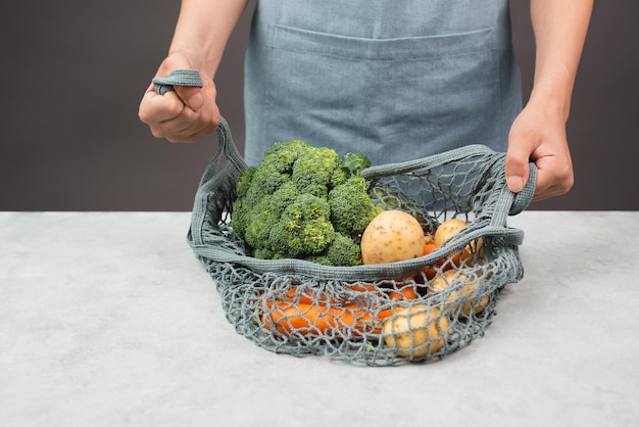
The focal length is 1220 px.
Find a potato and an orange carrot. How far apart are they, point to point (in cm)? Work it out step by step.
Potato: pixel (392, 238), depth ≈ 139.2 cm
Orange carrot: pixel (315, 319), depth ≈ 133.7 cm
Difference across the image ≈ 12.3 cm
Depth difference = 139.2 − 133.7 = 5.5 cm
Total distance = √(difference across the image² + depth difference²) = √(12.3² + 5.5²) = 13.5 cm
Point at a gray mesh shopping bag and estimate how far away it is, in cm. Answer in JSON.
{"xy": [375, 290], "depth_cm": 136.3}
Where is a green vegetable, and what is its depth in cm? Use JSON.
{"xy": [304, 204], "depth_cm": 143.8}
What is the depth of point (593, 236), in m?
1.687
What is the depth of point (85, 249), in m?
1.636
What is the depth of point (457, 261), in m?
1.430
